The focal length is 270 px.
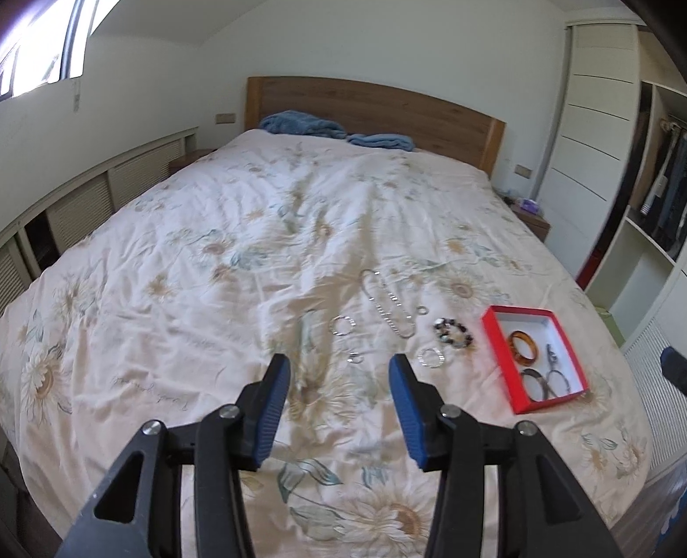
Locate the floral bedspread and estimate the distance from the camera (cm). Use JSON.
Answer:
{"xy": [203, 301], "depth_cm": 39.3}

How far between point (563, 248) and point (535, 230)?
10.40 inches

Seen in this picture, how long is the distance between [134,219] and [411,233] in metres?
0.81

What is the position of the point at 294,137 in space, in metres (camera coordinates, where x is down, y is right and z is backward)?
(-0.793, -0.271, -1.343)

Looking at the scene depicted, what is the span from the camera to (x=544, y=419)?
0.972 feet

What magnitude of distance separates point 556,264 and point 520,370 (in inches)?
24.70

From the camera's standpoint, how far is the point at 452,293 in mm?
525

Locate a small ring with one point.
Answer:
(422, 309)

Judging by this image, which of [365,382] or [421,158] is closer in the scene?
[365,382]

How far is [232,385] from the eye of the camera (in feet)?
0.95

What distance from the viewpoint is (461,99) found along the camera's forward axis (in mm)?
1462

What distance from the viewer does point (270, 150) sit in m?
1.26

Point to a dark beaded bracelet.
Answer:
[454,333]

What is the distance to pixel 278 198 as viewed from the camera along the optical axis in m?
0.75

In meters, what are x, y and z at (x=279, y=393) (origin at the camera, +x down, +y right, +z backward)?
(0.045, -0.025, -0.097)

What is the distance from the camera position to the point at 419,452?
2.61 inches

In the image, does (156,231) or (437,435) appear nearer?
(437,435)

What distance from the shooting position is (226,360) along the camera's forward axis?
31.6cm

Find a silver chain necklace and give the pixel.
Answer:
[388, 308]

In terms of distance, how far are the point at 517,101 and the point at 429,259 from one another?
6.094 ft

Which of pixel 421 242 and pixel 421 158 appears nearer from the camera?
pixel 421 242
